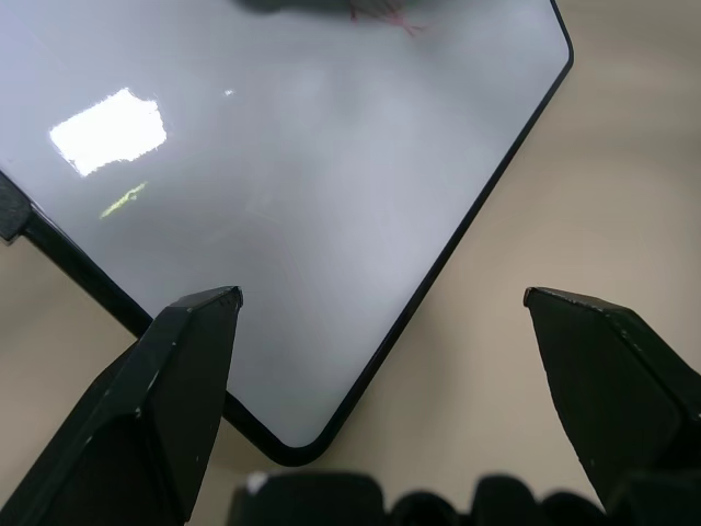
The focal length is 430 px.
1. Looking at this photo, is pixel (623,386) or pixel (284,433) farther from where the picture was taken?
pixel (284,433)
2. What's the range from the camera to pixel (302,436)? [meters] Round it.
0.12
3. Tell me if pixel (394,44) is nearer to the camera than 0.3 meters.
Yes.
4. Pixel (542,338) is how far from pixel (194,473)? [meters] Round it.
0.08
5. How far back from the lens is pixel (188,450)? [meters] Round it.
0.07
